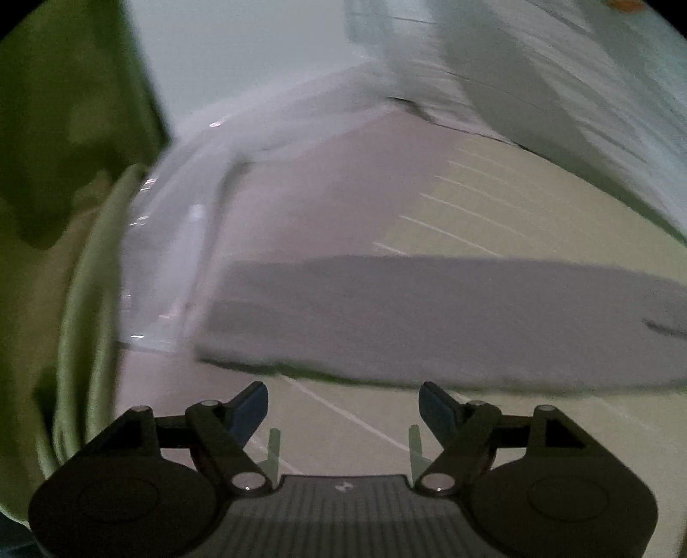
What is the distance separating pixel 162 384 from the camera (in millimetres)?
213

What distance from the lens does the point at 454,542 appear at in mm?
40

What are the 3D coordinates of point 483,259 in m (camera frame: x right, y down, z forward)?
(0.132, -0.044, 0.282)

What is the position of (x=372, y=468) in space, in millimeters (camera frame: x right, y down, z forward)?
(18, 105, 185)

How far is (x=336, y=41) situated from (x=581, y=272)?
53.9cm

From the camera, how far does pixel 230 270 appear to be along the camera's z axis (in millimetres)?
274

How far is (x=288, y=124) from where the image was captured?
40.7cm

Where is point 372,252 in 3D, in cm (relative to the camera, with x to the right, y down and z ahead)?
(2.3, -4.6, 27.5)

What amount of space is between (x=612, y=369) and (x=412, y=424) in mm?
201

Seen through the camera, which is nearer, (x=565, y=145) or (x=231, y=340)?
(x=231, y=340)

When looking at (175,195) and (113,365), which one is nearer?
(113,365)

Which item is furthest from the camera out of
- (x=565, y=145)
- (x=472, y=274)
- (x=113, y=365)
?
(x=565, y=145)

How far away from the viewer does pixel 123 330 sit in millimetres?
226

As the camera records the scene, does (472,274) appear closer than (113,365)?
No

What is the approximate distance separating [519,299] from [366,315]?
0.142 meters

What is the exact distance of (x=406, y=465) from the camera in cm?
18.5

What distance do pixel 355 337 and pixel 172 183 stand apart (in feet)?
0.852

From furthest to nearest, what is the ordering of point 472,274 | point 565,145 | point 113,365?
point 565,145, point 472,274, point 113,365

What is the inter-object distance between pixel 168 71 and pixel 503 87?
446 mm

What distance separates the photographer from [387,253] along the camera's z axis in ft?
0.909

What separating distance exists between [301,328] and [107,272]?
0.191 meters

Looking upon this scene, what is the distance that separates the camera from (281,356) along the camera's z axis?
0.233m

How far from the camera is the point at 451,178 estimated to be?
353mm
